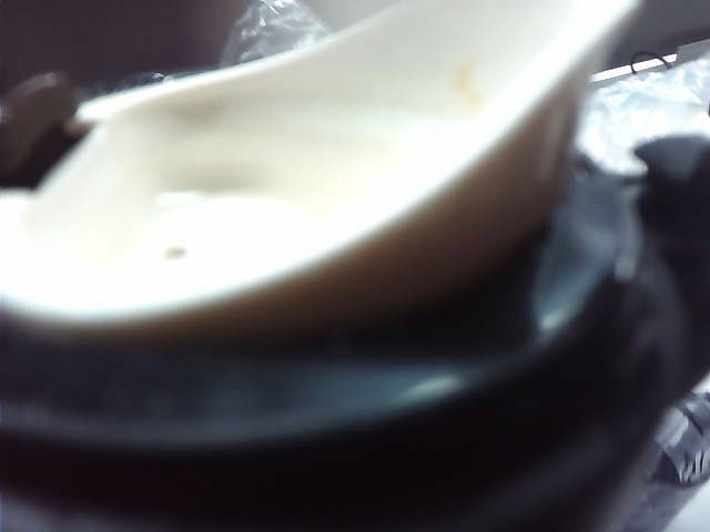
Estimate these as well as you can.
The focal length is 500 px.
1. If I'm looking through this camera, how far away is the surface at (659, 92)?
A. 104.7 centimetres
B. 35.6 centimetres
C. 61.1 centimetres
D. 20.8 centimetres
B.
